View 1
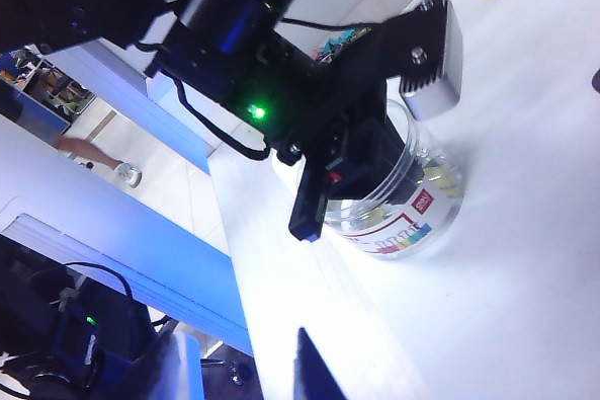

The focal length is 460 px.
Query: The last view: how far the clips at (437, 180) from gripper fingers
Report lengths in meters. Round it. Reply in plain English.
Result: It's 0.23 metres.
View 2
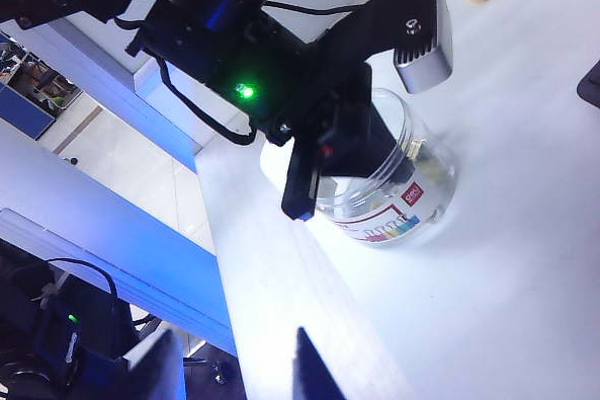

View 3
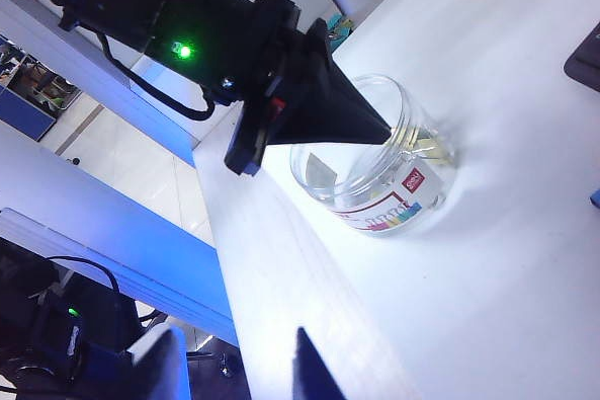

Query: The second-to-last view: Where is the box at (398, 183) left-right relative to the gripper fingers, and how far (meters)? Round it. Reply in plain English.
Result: 0.08 metres to the right, approximately.
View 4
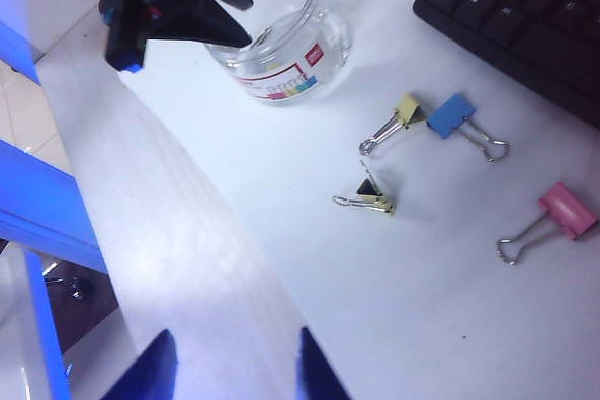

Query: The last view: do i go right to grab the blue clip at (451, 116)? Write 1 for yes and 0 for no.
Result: 1
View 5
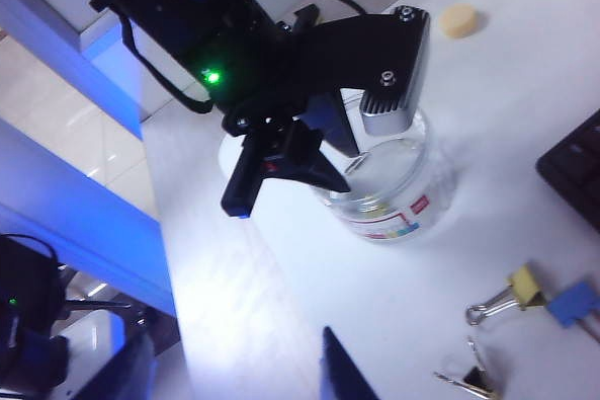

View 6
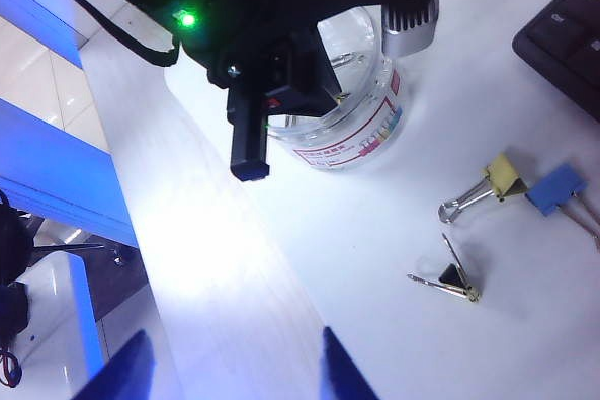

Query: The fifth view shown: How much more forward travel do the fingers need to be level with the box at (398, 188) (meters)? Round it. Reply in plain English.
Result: It's 0.19 metres.
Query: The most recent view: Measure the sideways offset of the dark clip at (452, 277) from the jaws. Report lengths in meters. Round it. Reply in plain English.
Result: It's 0.09 metres to the right.
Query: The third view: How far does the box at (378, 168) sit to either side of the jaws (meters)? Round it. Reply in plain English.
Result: It's 0.07 metres to the right.
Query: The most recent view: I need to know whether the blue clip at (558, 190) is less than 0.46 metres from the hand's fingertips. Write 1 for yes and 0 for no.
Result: 1
